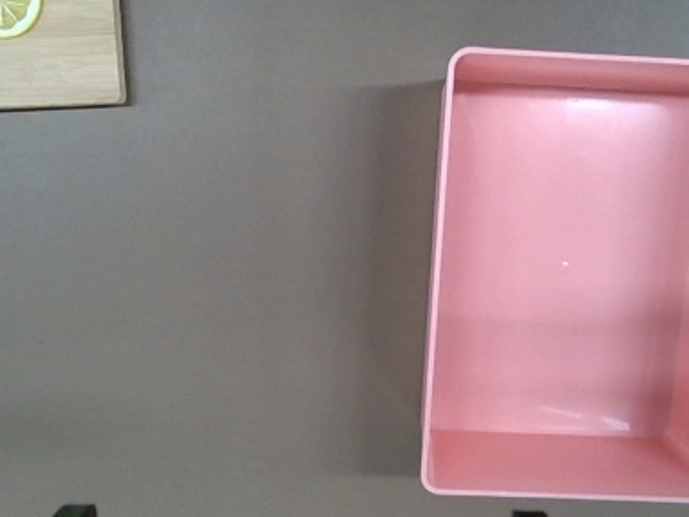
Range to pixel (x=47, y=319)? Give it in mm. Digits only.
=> 600
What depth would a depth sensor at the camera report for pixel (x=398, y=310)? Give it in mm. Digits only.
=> 595
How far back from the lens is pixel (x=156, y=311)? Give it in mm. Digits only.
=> 598
